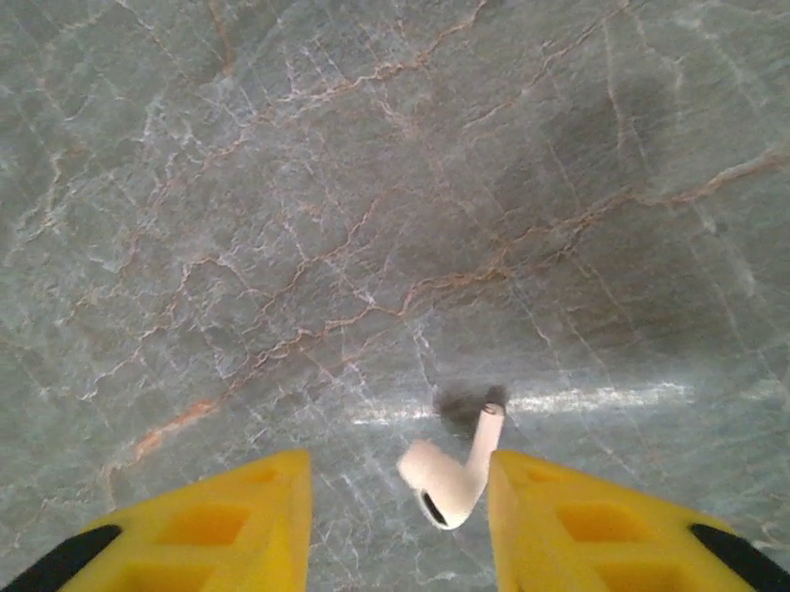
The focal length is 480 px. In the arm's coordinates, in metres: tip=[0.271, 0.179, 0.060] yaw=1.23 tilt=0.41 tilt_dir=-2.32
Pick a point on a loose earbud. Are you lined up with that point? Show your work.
Loose earbud: pixel (454, 475)
Spot straight below the gripper: (460, 377)
Gap right in the image: about 0.003 m
Gap up in the image: about -0.020 m
Image right, in the arm's axes = (cos(yaw), sin(yaw)) = (cos(1.23), sin(1.23)) = (0.334, 0.942)
Image up, in the arm's axes = (-sin(yaw), cos(yaw)) = (-0.942, 0.334)
Move = gap right * image right + gap up * image up = 0.003 * (0.334, 0.942) + (-0.020) * (-0.942, 0.334) = (0.020, -0.004) m
Target = tip + move = (0.271, 0.179) + (0.020, -0.004) = (0.291, 0.175) m
Distance to move = sqrt(0.020^2 + (-0.004)^2) = 0.02040 m
Lined up (within 0.02 m)? 0.02040 >= 0.02, so no
